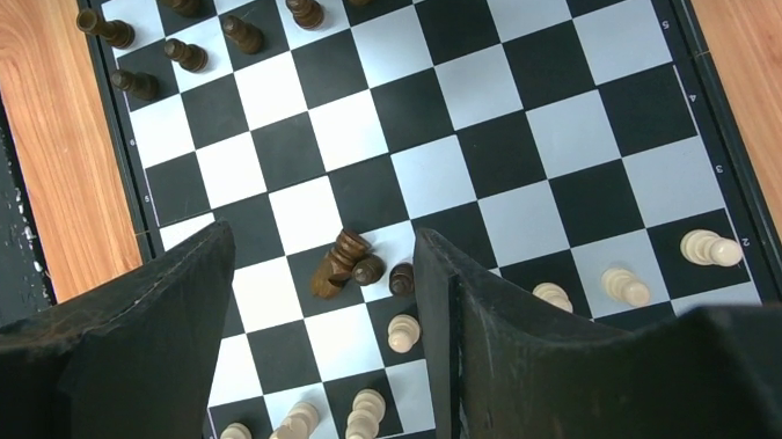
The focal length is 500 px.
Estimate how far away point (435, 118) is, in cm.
25.9
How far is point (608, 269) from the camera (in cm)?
23.8
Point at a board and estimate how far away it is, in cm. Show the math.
Location: (495, 110)
Edges: (143, 253), (703, 44)
Apparent size = sqrt((703 - 143)**2 + (253 - 44)**2) = 598 px
Real size ~ 31.2 cm
Depth = focal length * real size / apparent size = 500 * 31.2 / 598 = 26.1 cm
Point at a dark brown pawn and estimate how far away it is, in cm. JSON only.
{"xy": [116, 31], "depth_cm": 28.9}
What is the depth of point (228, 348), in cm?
28.1
